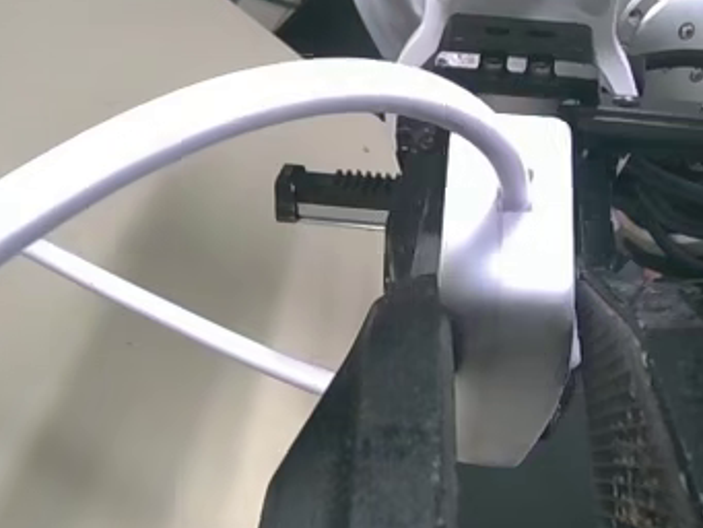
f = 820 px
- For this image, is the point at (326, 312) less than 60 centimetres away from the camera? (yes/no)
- Yes.
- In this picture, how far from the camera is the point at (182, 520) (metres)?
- About 0.251 metres.
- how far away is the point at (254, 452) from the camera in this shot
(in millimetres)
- About 285 millimetres.
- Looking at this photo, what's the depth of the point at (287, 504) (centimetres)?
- About 6.6 centimetres.
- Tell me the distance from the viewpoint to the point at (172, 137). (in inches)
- About 2.6 inches.
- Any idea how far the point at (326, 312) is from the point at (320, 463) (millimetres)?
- About 303 millimetres.
